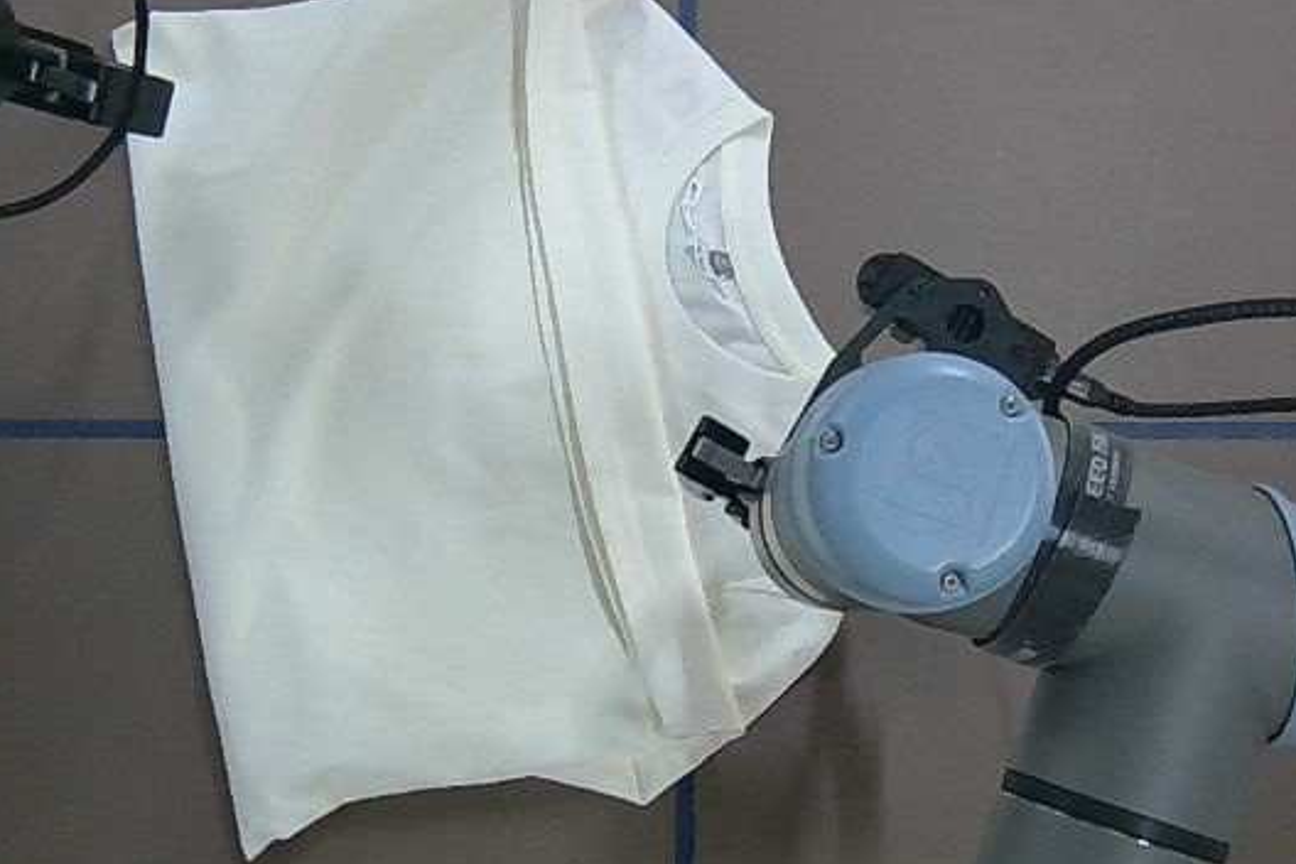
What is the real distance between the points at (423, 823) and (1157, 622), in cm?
41.7
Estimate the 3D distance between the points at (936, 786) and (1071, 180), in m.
0.361
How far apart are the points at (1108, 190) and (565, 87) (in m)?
0.305
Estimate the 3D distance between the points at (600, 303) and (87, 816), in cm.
36.4
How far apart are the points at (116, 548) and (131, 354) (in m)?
0.112
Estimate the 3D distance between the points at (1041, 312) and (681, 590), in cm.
26.1
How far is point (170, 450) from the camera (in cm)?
88.9
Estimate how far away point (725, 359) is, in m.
0.906
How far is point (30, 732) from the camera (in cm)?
83.3
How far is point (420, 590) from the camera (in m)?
0.850
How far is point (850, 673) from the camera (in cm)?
85.4
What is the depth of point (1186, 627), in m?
0.525
